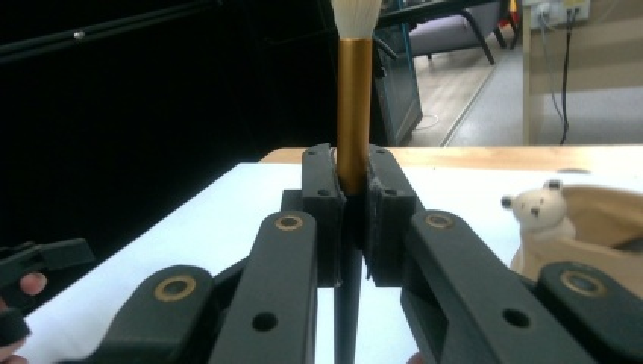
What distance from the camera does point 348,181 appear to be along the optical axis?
0.097m

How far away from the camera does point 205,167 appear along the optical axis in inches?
53.87

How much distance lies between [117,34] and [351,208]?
4.122 ft

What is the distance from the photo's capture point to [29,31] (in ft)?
2.920

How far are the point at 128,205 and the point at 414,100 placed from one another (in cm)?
166.3

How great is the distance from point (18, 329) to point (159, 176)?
1.082 m

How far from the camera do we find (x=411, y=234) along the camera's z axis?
7.6 cm

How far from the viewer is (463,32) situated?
9.743 feet

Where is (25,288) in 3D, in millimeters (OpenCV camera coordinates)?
(-258, 93, 286)

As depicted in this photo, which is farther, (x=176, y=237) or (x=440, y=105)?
(x=440, y=105)

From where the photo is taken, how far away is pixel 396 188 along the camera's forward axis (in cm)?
8.3

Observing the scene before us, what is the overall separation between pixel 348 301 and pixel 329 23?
55.12 inches

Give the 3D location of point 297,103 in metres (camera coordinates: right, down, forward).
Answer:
(-0.109, -0.371, 1.570)

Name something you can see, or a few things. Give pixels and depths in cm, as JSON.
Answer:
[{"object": "small white bear", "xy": [540, 211], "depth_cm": 19.2}, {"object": "brush", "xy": [354, 106], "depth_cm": 9.1}]

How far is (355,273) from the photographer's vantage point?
0.106 m

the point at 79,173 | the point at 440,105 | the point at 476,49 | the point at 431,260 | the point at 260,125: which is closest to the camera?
the point at 431,260

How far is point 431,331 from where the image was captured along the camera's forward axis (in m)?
0.068

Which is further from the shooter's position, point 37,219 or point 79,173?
point 79,173
